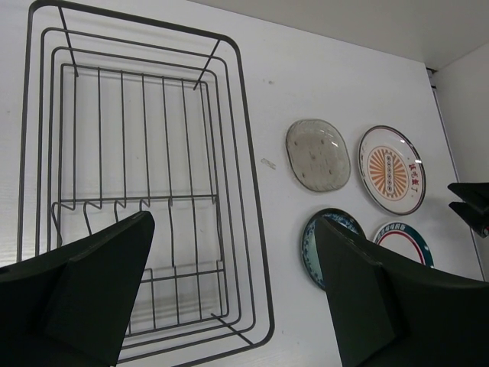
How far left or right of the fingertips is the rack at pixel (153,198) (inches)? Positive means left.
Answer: 5.0
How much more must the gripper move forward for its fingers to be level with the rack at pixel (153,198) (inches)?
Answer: 6.9
